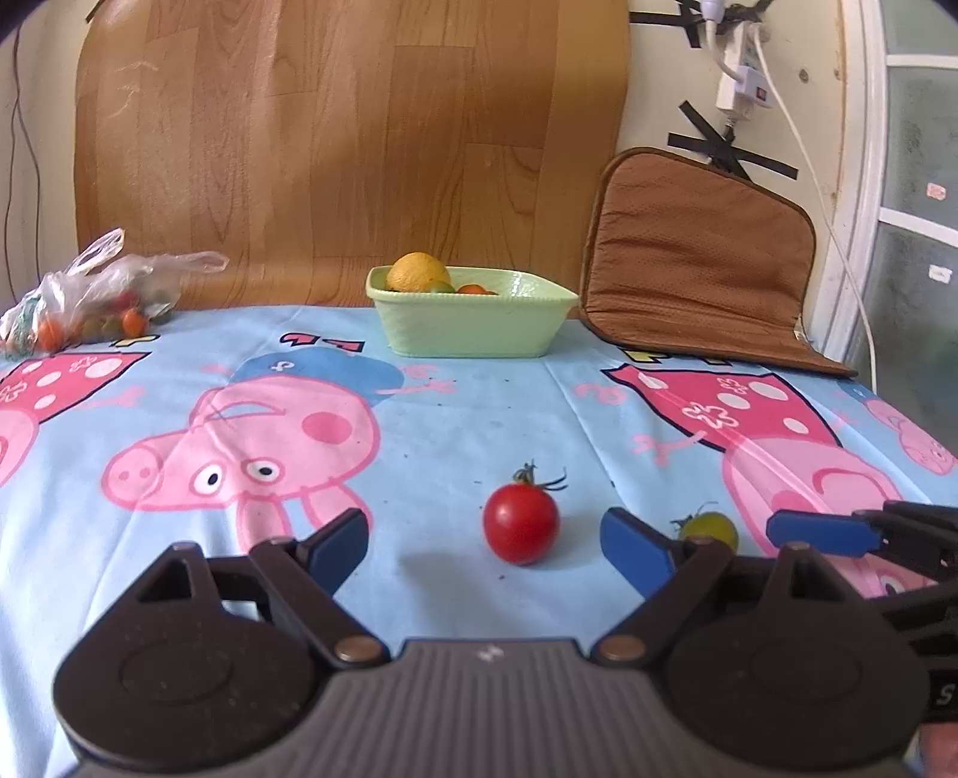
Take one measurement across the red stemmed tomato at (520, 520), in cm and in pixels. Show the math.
Actual size ≈ 3.1 cm
Edges: (506, 560), (535, 483)
Apparent size = √((535 - 506)² + (560 - 483)²) = 82 px
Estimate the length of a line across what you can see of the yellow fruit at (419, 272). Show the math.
Actual size ≈ 5.5 cm
Edges: (388, 272), (447, 272)
Apparent size = 447 - 388 = 59 px
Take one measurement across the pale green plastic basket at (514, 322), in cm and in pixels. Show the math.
Actual size ≈ 14.8 cm
Edges: (377, 311), (567, 313)
Apparent size = √((567 - 377)² + (313 - 311)²) = 190 px
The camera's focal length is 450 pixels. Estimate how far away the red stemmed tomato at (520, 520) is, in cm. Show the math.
Depth = focal length × actual size / apparent size = 450 × 3.1 / 82 = 17.0 cm
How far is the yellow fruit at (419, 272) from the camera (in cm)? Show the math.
Depth = focal length × actual size / apparent size = 450 × 5.5 / 59 = 41.9 cm
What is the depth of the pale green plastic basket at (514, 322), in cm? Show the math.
Depth = focal length × actual size / apparent size = 450 × 14.8 / 190 = 35.1 cm
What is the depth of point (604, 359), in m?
0.374
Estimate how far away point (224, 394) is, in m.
0.259
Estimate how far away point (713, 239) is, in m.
0.497
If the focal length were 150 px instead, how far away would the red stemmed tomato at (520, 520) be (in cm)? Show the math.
Depth = focal length × actual size / apparent size = 150 × 3.1 / 82 = 5.7 cm
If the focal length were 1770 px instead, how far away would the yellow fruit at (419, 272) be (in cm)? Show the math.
Depth = focal length × actual size / apparent size = 1770 × 5.5 / 59 = 165.0 cm
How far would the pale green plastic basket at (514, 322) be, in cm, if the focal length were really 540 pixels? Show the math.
Depth = focal length × actual size / apparent size = 540 × 14.8 / 190 = 42.1 cm
